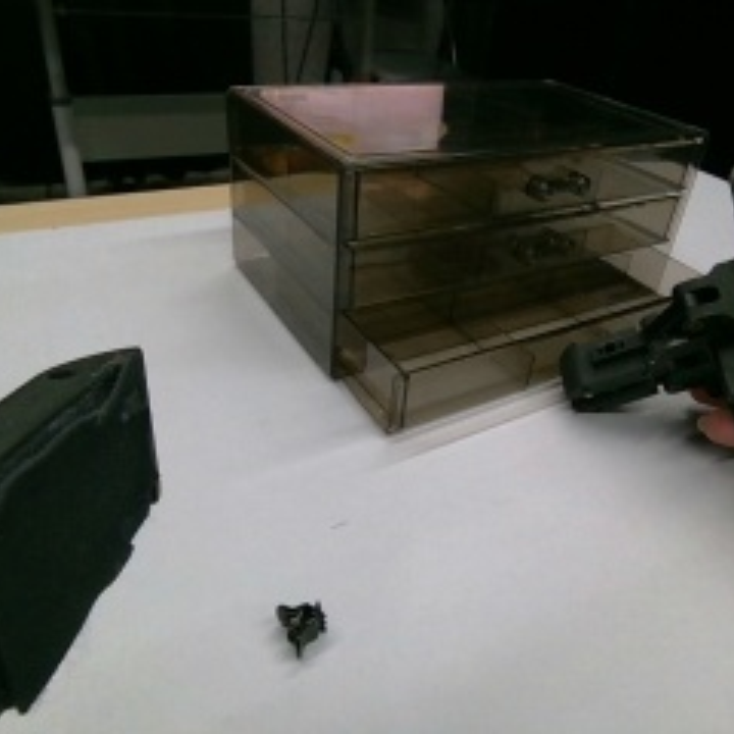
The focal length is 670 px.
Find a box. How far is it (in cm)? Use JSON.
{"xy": [460, 206], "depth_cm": 30.2}
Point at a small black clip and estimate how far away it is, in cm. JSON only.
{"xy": [304, 619], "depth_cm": 20.2}
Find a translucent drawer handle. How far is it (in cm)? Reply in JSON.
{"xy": [545, 185], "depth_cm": 32.5}
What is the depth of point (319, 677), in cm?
19.5
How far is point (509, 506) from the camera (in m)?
0.262
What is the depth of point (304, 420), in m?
0.290
